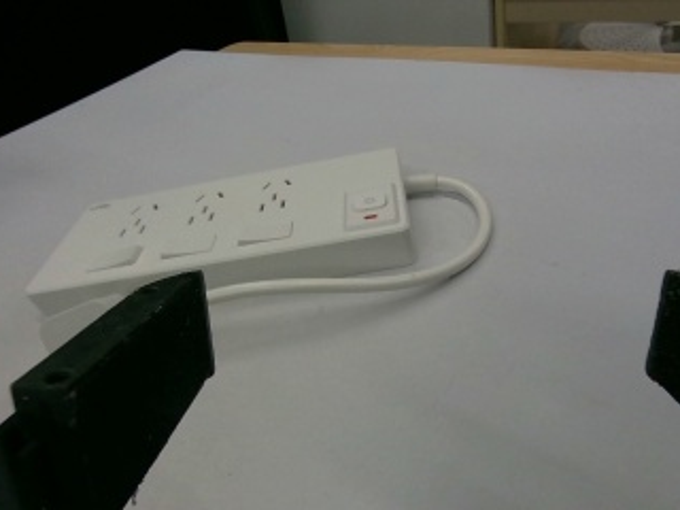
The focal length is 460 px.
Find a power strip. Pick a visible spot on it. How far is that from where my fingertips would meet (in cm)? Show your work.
Where the fingertips would meet: pixel (422, 281), depth: about 11.2 cm
Power strip: pixel (307, 219), depth: about 25.2 cm
Forward = object depth - fingertip depth = 25.2 - 11.2 = 14.0 cm
Right of the fingertips: about -5.2 cm
Down from the fingertips: about -2.5 cm
Total distance = sqrt(forward^2 + right^2 + down^2) = sqrt(14.0^2 + (-5.2)^2 + (-2.5)^2) = 15.1 cm
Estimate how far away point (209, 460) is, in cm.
18.1
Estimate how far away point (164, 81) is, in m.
0.578
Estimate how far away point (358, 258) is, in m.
0.241
